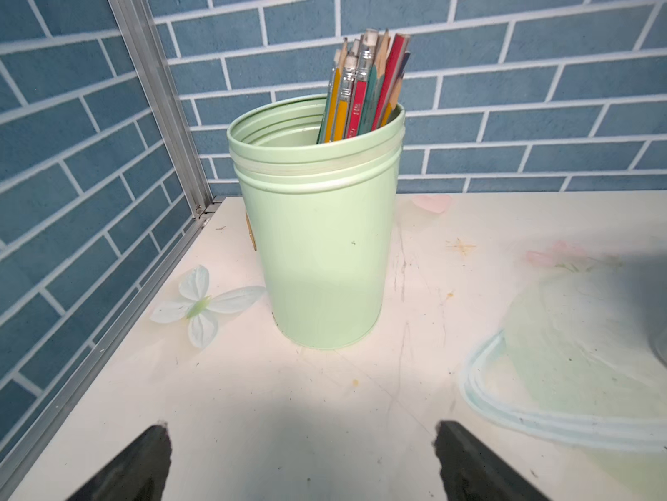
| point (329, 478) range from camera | 17 cm |
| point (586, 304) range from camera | 27 cm |
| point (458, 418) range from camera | 20 cm |
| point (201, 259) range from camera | 34 cm |
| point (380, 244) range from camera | 20 cm |
